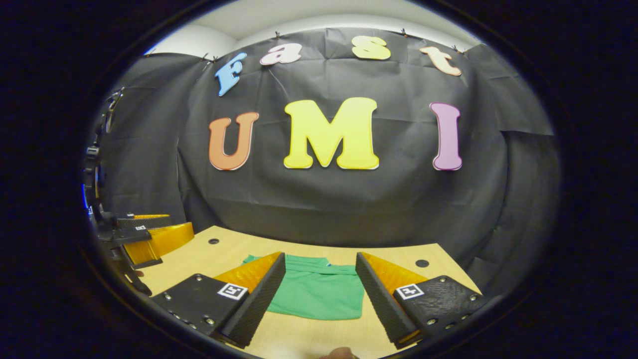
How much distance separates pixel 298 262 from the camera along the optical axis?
461 millimetres

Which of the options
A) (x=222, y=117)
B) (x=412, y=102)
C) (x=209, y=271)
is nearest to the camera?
(x=209, y=271)

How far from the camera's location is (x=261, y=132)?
1.939 feet

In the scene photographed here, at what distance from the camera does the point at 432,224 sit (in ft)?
1.686

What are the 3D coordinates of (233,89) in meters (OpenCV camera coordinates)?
(-0.456, -0.560, 0.598)

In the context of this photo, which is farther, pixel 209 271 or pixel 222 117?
pixel 222 117

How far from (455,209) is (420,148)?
1.097 ft

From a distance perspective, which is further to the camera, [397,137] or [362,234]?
[362,234]

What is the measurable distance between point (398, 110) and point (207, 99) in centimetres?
98.9

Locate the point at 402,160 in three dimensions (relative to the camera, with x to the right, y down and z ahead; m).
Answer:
(0.286, -0.091, 0.501)

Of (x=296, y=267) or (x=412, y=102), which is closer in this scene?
(x=296, y=267)

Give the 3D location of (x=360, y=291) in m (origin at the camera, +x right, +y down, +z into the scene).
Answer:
(0.106, 0.329, 0.325)

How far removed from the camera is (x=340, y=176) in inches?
21.54

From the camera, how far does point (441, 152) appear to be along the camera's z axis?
45.8 cm

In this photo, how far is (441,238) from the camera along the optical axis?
0.511 m

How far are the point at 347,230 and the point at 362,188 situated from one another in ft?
0.618

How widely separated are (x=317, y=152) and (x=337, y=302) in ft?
1.746

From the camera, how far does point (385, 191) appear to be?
20.47 inches

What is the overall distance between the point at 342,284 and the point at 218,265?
0.409 metres

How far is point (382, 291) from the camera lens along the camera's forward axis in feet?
0.235

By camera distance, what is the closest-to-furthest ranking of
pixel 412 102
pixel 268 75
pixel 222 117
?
pixel 412 102, pixel 268 75, pixel 222 117

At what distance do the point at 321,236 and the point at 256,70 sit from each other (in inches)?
37.52

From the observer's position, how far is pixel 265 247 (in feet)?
1.810
